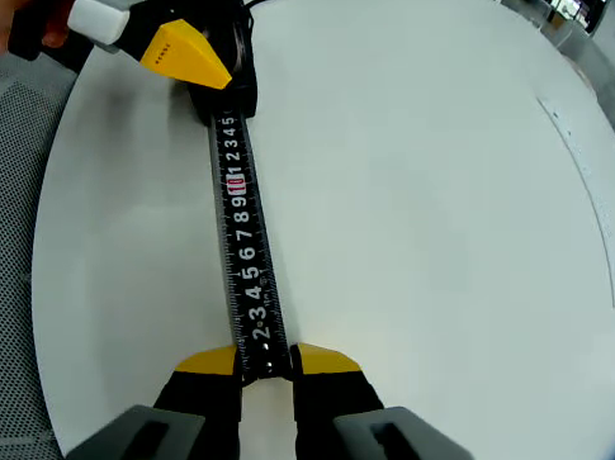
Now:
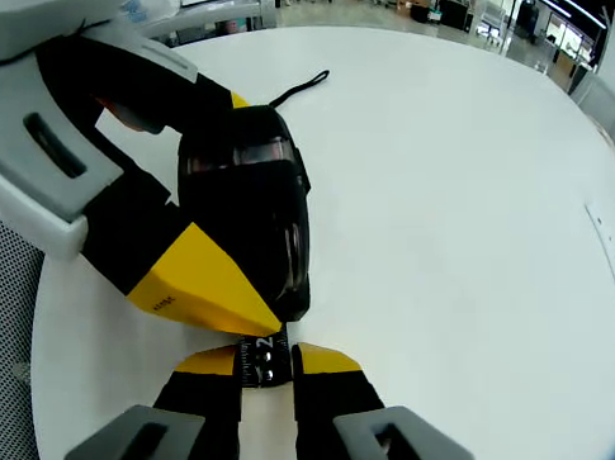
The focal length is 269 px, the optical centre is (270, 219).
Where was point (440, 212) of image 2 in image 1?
[373, 63]
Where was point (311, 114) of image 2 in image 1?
[271, 13]
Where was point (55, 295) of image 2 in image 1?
[66, 151]
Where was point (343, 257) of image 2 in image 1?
[290, 83]
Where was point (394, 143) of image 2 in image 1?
[338, 27]
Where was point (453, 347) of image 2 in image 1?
[388, 142]
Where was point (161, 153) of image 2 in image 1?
hidden
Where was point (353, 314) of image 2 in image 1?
[298, 113]
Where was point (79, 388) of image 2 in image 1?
[80, 208]
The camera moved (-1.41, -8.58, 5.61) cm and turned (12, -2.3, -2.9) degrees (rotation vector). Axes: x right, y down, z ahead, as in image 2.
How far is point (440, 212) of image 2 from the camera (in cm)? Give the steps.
Same point in image 1: (373, 63)
Lens distortion: too large to triangulate
Depth ≈ 16.2 cm
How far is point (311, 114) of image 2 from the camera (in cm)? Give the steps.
Same point in image 1: (271, 13)
Lens distortion: too large to triangulate
Depth ≈ 22.6 cm
